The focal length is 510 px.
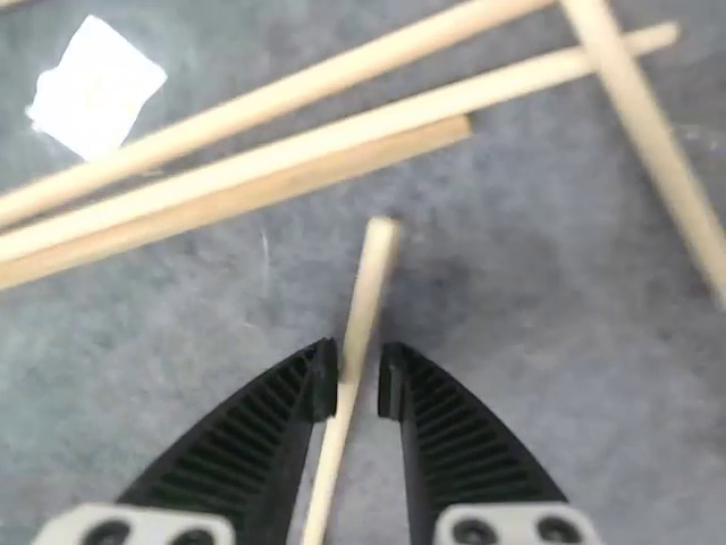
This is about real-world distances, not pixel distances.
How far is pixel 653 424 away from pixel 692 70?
0.09 m

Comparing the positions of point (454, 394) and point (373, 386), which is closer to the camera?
point (454, 394)

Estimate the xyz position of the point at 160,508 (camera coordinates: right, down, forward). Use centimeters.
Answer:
(-3.0, 3.7, 7.9)

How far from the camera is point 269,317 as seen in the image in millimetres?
126

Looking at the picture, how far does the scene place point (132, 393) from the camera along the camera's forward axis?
0.458ft

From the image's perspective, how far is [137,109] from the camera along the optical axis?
10.9cm

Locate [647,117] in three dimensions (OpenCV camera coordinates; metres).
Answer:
(0.059, -0.031, 0.106)

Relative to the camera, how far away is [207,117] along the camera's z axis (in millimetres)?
108

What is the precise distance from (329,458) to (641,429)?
3.38 inches

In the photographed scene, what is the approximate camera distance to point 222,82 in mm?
105

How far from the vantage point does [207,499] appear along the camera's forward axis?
8.2 centimetres

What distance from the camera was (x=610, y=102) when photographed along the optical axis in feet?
0.35

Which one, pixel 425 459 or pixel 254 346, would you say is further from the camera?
pixel 254 346

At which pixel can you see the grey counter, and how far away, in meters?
(545, 285), 0.122 meters

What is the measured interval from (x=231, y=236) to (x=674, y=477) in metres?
0.14

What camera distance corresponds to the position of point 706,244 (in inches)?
4.59

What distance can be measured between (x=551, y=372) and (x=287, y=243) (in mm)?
75

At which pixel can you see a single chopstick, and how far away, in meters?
(365,295), 0.124 meters

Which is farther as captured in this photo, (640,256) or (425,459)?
(640,256)
